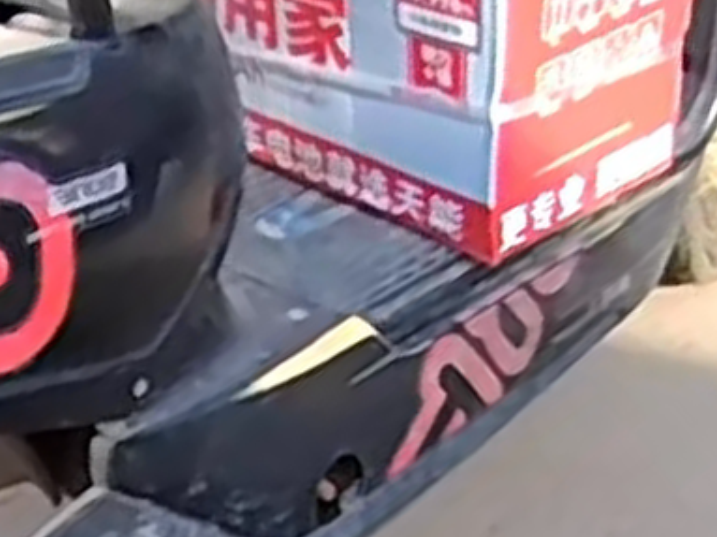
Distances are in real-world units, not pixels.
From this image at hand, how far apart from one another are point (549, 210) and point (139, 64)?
1.097 feet

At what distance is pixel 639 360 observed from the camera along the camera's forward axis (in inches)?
52.28

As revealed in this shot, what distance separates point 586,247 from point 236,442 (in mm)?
332

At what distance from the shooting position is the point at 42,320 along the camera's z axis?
1.921 feet

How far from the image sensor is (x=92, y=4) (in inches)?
24.82

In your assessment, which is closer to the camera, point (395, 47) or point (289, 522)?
point (289, 522)

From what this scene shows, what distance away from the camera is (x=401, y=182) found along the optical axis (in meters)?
0.92

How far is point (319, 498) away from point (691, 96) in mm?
417

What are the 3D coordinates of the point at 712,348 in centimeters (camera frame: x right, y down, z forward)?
(31.9, 7.4, 134.1)

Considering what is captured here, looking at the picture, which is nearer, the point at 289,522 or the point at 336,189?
the point at 289,522

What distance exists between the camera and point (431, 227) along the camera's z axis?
906 millimetres

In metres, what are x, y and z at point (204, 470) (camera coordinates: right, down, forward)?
(-0.078, 0.103, 0.725)

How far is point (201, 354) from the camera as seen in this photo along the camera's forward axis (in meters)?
0.75

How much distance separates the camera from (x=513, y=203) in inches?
34.47

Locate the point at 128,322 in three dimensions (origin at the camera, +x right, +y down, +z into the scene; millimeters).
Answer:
(-105, 25, 652)

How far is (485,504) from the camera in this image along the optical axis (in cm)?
119.7

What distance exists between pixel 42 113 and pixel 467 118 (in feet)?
1.05

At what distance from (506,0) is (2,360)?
376mm

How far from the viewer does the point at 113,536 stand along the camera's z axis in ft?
2.24

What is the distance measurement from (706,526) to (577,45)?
0.46 metres
